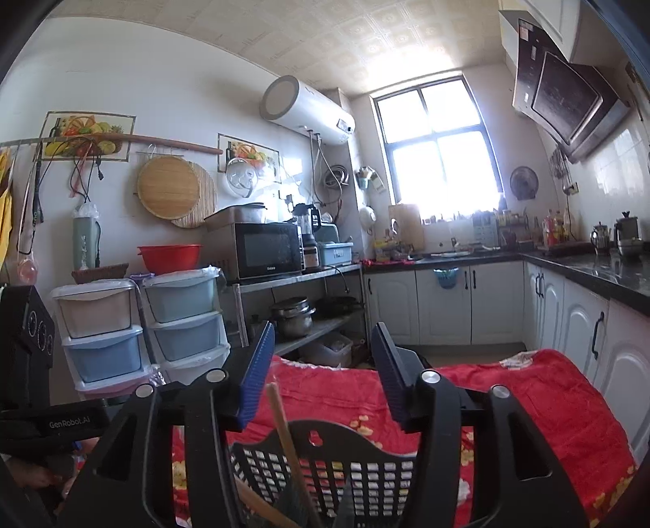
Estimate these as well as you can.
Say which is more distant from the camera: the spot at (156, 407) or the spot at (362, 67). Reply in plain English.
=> The spot at (362, 67) is further away.
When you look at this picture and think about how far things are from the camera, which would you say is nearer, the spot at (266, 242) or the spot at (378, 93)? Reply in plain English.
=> Looks like the spot at (266, 242).
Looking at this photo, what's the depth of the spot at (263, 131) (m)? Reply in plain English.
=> Maybe 1.73 metres.
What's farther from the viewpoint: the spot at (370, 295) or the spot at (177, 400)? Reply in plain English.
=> The spot at (370, 295) is the farther one.
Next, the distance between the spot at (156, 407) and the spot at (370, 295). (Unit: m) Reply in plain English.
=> Looks like 1.97 metres.
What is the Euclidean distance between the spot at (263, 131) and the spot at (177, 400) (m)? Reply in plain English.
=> I get 2.04 metres.
